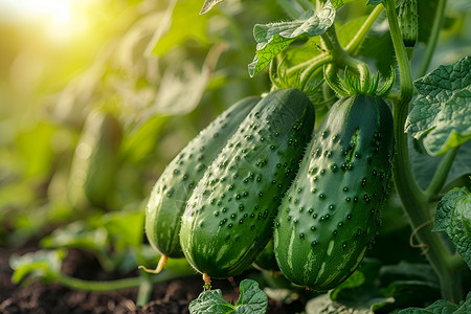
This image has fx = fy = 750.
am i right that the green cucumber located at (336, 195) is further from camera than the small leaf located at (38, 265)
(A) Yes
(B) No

B

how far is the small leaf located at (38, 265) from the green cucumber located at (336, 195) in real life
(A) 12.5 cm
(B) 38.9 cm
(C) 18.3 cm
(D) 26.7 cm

D

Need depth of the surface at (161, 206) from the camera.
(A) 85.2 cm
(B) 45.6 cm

B

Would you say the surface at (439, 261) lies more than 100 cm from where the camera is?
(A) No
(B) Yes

A

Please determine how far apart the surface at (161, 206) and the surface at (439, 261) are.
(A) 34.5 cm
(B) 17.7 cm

B

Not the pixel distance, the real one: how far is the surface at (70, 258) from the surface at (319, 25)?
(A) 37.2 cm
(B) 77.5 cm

A

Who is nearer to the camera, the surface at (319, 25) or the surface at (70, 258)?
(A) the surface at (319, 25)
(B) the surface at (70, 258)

A

